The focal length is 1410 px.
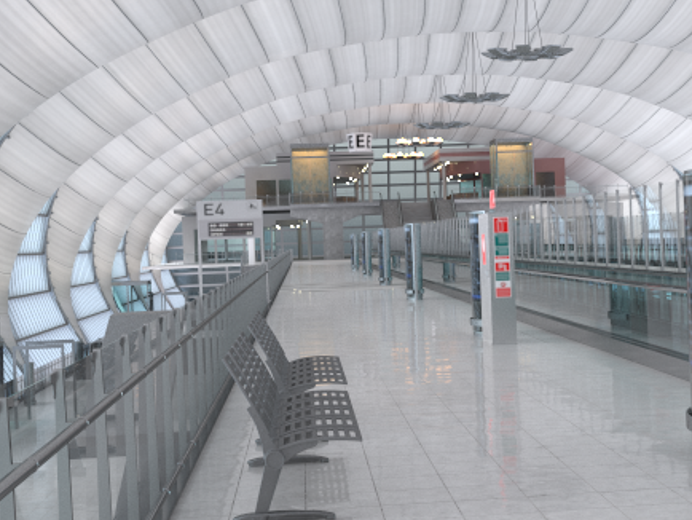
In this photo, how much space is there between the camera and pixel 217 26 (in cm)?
6428

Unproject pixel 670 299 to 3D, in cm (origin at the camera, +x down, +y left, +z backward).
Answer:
(41, -340, -1460)

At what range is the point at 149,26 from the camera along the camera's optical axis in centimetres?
4984

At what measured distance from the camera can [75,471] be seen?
5.61 meters

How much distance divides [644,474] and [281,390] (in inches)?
120

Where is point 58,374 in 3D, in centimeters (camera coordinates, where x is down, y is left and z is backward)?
(40, 101, -519)

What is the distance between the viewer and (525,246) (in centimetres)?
3385

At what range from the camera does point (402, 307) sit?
31.5m

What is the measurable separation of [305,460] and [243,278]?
475 inches

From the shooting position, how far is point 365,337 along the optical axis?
72.3 ft

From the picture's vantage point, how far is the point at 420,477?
886 cm

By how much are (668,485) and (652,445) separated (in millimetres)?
1554

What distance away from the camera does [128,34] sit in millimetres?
49661

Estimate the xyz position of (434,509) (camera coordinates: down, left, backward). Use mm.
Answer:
(1371, -490, -7795)

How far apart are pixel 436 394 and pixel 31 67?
1472 inches

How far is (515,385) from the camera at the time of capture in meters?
14.0

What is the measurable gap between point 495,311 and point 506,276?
51 centimetres
